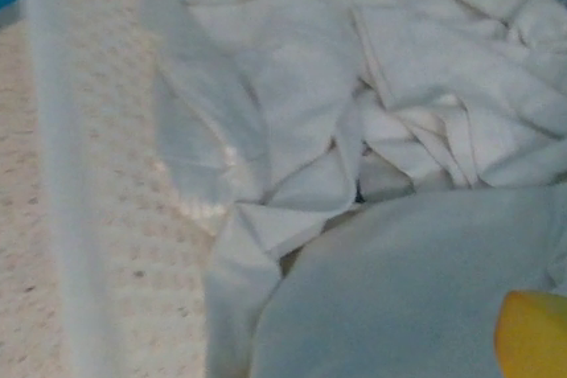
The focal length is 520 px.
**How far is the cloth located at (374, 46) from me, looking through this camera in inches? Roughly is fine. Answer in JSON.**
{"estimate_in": 11}

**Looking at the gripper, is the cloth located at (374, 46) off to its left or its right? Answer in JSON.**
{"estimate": "right"}

